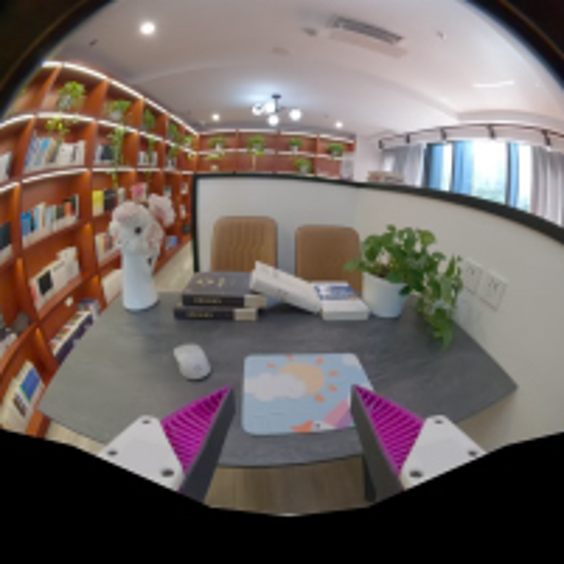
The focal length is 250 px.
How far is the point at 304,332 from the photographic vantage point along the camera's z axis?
633 millimetres

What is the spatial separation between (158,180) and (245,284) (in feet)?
9.409

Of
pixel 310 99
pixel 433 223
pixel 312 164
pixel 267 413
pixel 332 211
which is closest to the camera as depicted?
pixel 267 413

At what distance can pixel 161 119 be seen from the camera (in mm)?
2404

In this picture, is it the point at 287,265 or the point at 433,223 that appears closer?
the point at 433,223

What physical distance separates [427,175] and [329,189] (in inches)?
105.19

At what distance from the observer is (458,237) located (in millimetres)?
694

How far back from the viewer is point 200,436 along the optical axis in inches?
3.62

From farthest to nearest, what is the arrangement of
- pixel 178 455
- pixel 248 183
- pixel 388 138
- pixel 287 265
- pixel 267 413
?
pixel 388 138
pixel 287 265
pixel 248 183
pixel 267 413
pixel 178 455

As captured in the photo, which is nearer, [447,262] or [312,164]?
[447,262]

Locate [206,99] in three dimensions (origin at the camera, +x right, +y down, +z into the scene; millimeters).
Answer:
(-1016, -2424, 2432)

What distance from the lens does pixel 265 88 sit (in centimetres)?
218.3

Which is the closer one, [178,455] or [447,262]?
[178,455]

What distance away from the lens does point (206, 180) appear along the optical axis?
1.490 meters

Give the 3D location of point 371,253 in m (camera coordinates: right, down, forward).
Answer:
(0.257, -0.083, 0.670)

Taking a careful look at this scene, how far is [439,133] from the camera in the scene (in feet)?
7.554

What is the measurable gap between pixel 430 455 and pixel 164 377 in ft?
1.651

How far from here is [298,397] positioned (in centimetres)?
42.7

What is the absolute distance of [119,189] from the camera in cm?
193.9

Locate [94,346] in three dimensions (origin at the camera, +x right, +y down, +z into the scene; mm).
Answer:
(-498, 161, 483)

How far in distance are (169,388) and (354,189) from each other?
164.3cm

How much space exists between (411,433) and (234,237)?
4.981 ft

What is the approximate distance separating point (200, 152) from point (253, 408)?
4845 millimetres
